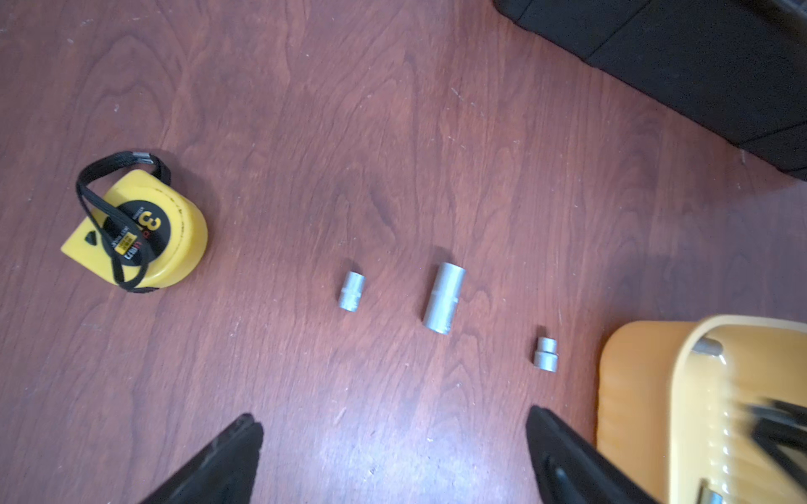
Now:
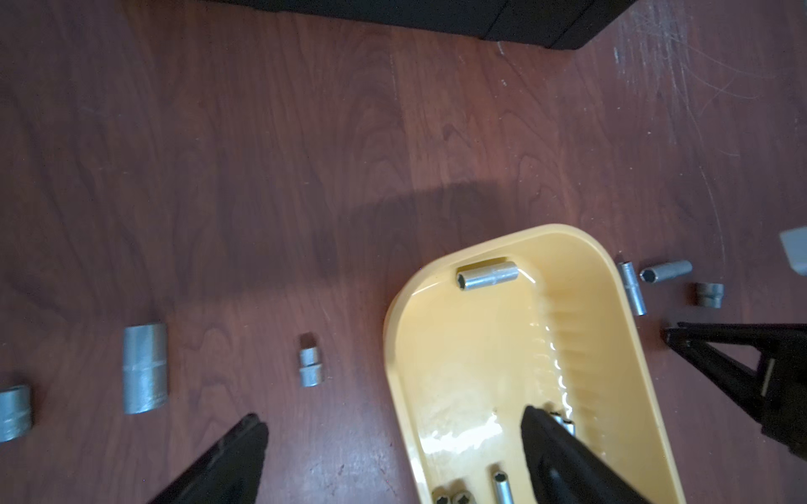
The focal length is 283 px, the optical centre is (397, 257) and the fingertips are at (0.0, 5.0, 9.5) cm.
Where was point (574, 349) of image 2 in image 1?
[745, 440]
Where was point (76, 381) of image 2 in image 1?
[386, 286]
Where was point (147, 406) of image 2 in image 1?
[441, 329]
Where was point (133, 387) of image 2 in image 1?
[437, 309]
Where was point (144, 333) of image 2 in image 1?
[455, 271]
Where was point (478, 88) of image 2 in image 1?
[717, 183]
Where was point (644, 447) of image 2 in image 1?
out of view
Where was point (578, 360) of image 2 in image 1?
[746, 451]
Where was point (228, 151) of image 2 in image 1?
[531, 159]
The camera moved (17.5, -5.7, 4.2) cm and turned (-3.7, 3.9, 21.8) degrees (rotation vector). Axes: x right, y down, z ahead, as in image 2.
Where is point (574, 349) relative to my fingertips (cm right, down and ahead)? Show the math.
In image 1: (745, 440)
Lens distortion: small
With the camera's turn undone = (745, 440) rotated by (3.7, -3.9, -21.8) degrees = (728, 280)
Disparity in x = 728 − 574 = 154 px
Pixels from centre = 728 − 397 = 331 px
Depth = (focal length × move right − pixels from centre × move ahead) ÷ disparity = (283 × 17.5 − 331 × 4.2) ÷ 154 = (4952.5 − 1390.2) ÷ 154 = 3562.3 ÷ 154 = 23.1 cm
Right of the camera ≈ 14.4 cm
Down from the camera ≈ 7.0 cm
From the fingertips = (right, down, depth) − fingertips = (14.4, 7.0, 23.1) − (0.0, 5.0, 9.5) = (14.4, 2.0, 13.6) cm
Between the fingers? no
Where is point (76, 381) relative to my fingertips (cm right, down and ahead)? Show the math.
In image 1: (386, 286)
Lens distortion: small
With the camera's turn undone = (386, 286) rotated by (3.7, -3.9, -21.8) degrees = (375, 274)
Disparity in x = 375 − 76 = 299 px
Pixels from centre = 375 − 397 = -22 px
Depth = (focal length × move right − pixels from centre × move ahead) ÷ disparity = (283 × 17.5 − (-22) × 4.2) ÷ 299 = (4952.5 − (-92.4)) ÷ 299 = 5044.9 ÷ 299 = 16.9 cm
Right of the camera ≈ -19.3 cm
Down from the camera ≈ 6.9 cm
From the fingertips = (right, down, depth) − fingertips = (-19.3, 6.9, 16.9) − (0.0, 5.0, 9.5) = (-19.3, 1.9, 7.4) cm
Between the fingers? no
